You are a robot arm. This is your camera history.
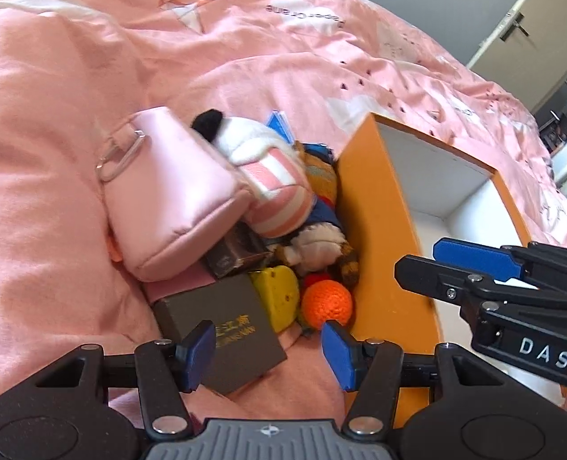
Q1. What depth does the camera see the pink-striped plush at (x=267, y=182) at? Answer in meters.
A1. 0.212 m

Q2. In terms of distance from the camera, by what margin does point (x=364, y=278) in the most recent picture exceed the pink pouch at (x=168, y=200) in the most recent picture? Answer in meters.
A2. 0.065 m

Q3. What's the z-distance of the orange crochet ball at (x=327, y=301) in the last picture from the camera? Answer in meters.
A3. 0.248 m

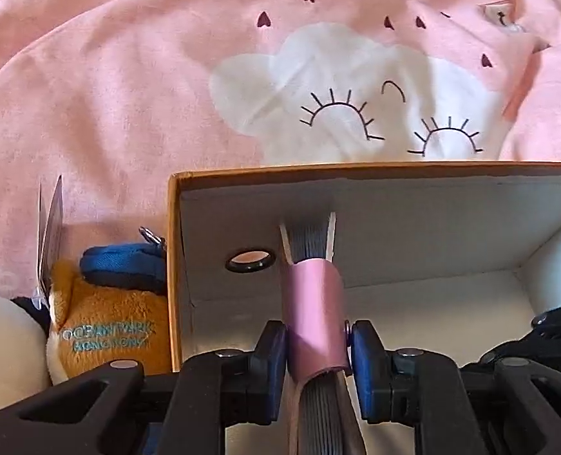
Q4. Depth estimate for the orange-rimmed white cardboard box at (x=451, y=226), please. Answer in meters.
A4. 0.215 m

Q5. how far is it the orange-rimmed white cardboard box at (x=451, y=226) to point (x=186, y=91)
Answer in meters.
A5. 0.172 m

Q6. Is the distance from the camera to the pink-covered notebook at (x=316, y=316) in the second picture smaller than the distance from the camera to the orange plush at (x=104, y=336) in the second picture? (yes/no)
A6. yes

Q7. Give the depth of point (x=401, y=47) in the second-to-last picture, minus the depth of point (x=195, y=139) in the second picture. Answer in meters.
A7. 0.550 m

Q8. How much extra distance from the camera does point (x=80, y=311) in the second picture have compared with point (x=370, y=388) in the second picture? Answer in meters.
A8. 0.079 m

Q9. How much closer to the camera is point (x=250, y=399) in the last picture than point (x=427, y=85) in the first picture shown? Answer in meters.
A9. 0.659 m

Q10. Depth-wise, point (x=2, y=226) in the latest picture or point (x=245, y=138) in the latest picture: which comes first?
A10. point (x=2, y=226) in the latest picture

